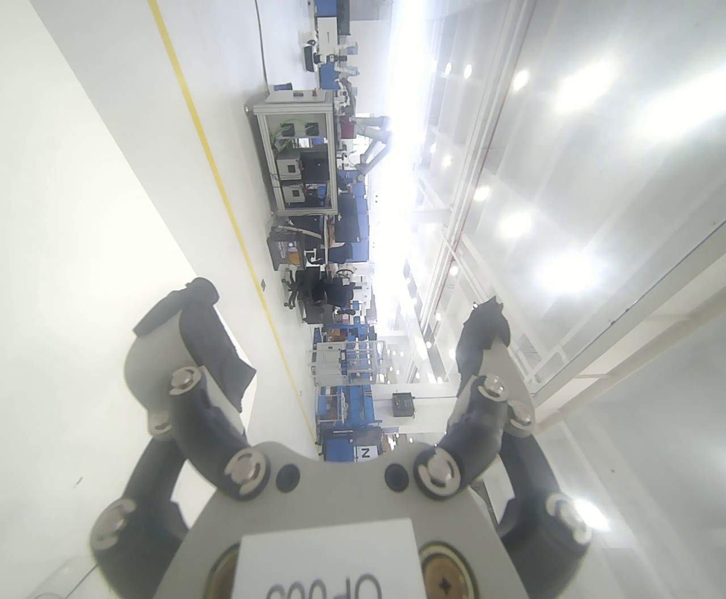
1. Need the farther of point x=359, y=349 and point x=50, y=124 from the camera.
point x=359, y=349
2. Pick the nearer of point x=433, y=281 and point x=189, y=130.
point x=189, y=130
3. Where along the depth axis is point x=514, y=188, counting from the camera? (Unit: centimetres)
407 cm
4. Point x=404, y=317 is how far from the camera? (Unit: centimetres)
638 cm
5. Distance from camera to point x=405, y=35: does it exceed 400 cm? True or false?
true
